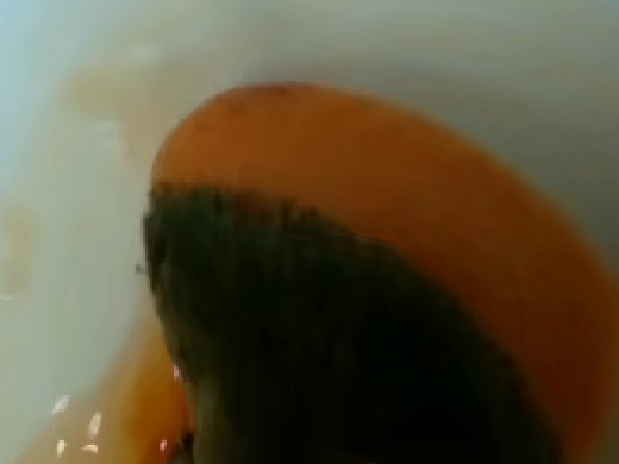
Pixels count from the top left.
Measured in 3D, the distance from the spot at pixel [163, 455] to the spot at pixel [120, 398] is 1 cm.
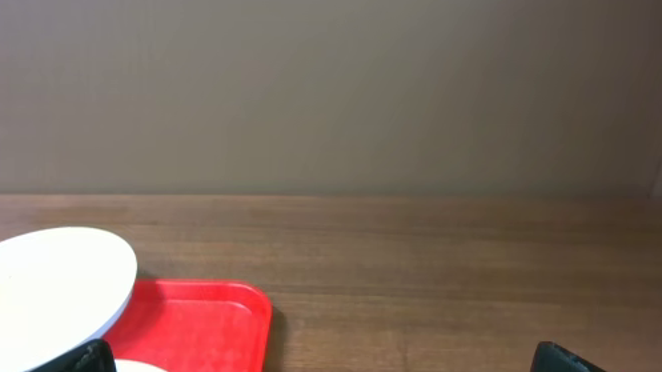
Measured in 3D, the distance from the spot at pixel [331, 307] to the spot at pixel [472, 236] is 22 cm.
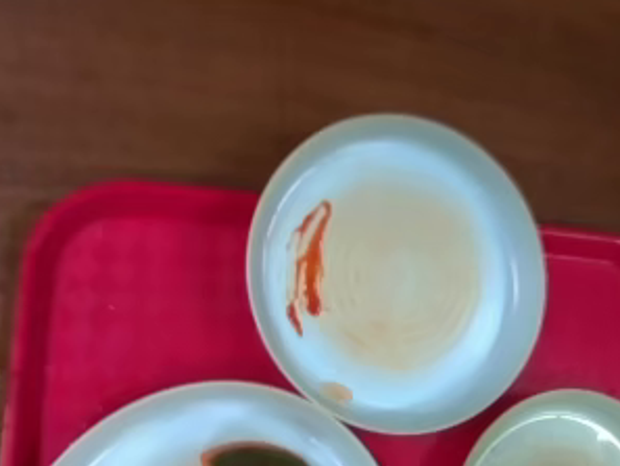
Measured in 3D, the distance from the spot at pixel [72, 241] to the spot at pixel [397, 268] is 18 cm.
